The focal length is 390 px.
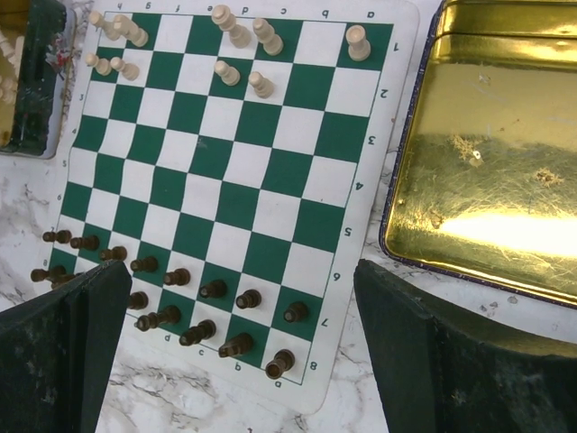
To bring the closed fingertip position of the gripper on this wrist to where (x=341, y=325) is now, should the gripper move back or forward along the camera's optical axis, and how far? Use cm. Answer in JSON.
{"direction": "forward", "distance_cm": 16.5}

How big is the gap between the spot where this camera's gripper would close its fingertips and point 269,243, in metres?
0.18

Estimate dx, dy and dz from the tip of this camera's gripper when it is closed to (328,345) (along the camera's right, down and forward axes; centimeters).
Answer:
(5.0, 8.2, 16.7)

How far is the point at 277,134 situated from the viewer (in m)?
0.34

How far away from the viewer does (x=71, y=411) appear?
0.10m

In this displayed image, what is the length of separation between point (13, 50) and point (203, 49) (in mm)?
249

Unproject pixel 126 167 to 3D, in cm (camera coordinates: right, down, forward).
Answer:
(-16.3, -4.9, 38.0)

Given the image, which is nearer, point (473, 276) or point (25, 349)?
point (25, 349)

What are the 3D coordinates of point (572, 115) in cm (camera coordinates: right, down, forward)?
(18.6, -6.6, 27.3)

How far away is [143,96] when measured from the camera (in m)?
0.38

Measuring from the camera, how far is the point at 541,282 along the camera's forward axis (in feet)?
0.90

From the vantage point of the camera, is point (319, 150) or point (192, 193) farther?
point (192, 193)

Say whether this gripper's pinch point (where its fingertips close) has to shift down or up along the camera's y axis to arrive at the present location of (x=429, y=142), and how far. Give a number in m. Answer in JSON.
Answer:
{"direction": "up", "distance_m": 0.074}

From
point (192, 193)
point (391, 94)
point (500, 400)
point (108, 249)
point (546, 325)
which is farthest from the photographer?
point (108, 249)

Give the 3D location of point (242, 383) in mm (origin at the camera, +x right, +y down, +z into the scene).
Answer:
(-40, 145, 334)

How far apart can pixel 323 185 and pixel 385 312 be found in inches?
8.34

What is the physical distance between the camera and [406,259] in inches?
10.13

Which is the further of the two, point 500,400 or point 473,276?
point 473,276

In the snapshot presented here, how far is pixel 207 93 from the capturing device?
14.05 inches

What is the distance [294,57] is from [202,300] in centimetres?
22.8

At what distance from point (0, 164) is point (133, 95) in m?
0.20

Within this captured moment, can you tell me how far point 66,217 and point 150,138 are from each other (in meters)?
0.13

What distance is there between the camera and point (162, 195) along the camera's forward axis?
0.37 m

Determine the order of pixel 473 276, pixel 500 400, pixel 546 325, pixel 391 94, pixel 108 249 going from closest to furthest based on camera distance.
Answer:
pixel 500 400 → pixel 473 276 → pixel 546 325 → pixel 391 94 → pixel 108 249

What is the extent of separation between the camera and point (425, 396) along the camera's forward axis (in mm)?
91

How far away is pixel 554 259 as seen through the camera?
272 mm

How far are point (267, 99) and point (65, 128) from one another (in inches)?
9.26
